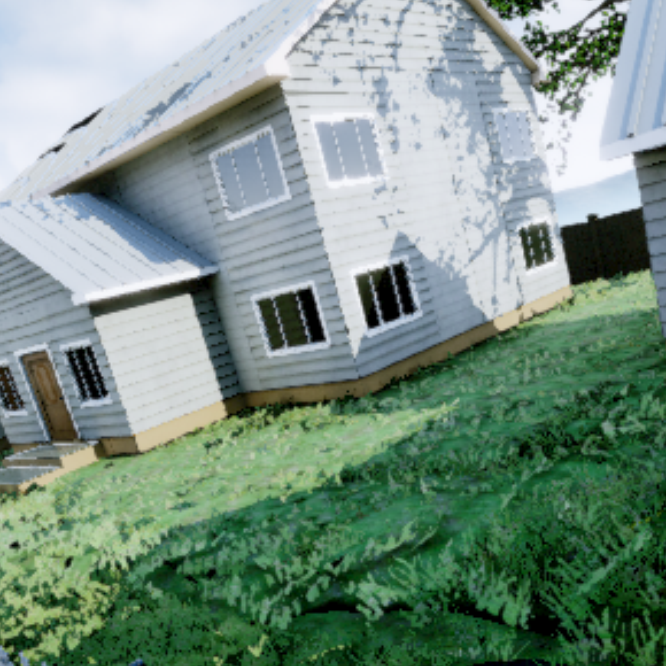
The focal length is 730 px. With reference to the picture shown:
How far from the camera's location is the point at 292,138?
14.6 metres

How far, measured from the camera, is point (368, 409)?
542 inches

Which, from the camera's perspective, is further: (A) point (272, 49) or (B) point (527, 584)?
(A) point (272, 49)

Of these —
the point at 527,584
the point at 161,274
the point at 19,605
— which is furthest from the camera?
the point at 161,274

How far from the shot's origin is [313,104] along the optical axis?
49.2 feet

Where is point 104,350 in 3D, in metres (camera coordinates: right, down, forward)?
(-4.56, 0.44, 15.26)

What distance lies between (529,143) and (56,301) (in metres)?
13.3

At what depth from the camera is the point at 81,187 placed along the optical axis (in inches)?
775

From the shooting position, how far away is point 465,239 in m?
18.2

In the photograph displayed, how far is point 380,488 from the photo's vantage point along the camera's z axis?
886 centimetres

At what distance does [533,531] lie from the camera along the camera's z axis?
21.1 ft

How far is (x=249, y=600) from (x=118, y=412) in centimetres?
970

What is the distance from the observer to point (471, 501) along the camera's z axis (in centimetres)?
754

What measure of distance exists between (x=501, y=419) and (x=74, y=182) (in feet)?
42.7

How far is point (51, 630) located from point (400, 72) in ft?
45.4

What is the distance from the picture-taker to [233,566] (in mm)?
7649

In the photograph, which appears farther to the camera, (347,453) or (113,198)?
(113,198)

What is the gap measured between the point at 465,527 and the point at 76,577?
15.6 feet

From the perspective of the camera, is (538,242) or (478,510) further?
(538,242)

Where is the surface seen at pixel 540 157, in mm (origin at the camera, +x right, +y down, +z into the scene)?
(6002, -4901, 21552)

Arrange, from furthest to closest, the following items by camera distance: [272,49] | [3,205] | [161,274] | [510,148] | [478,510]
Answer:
[510,148] > [3,205] > [161,274] > [272,49] > [478,510]

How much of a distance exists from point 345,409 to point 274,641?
8.10m

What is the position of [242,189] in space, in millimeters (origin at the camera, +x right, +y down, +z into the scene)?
(-1817, -2848, 15882)
